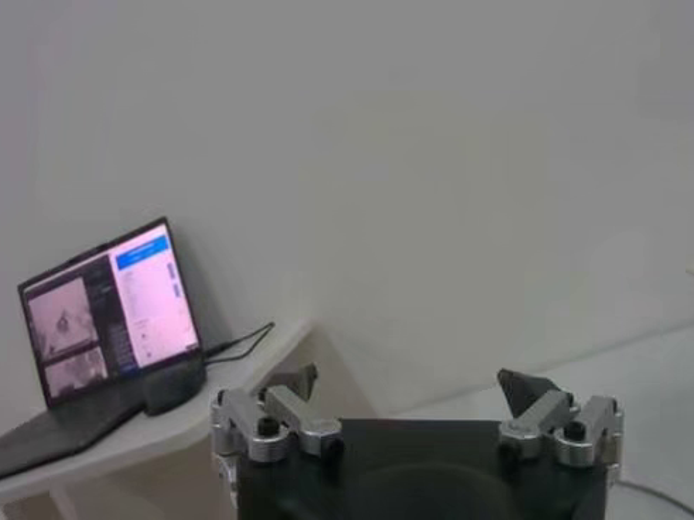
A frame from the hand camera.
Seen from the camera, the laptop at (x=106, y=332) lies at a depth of 83.3 cm.
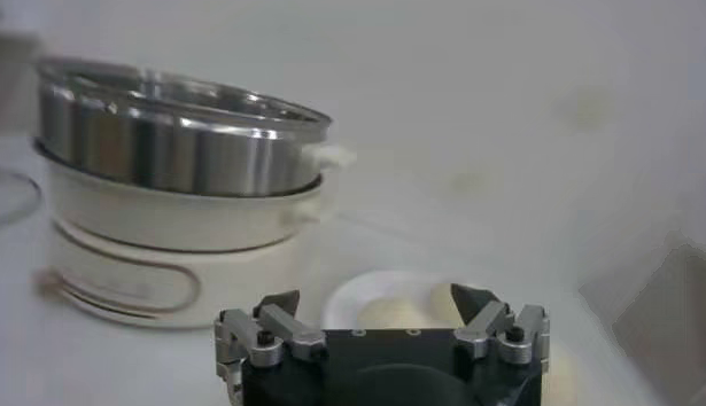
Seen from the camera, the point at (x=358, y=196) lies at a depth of 73.1 cm.
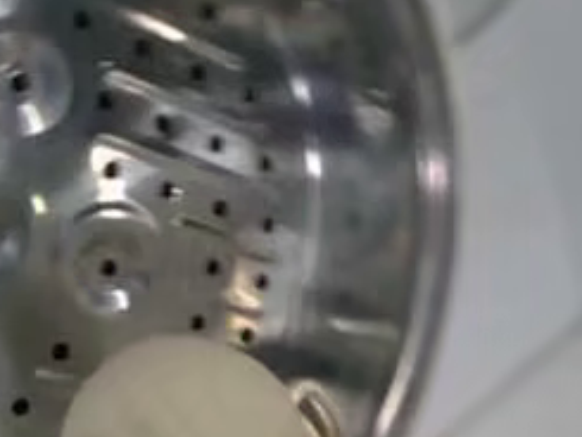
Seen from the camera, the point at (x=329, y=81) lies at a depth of 30.9 cm.
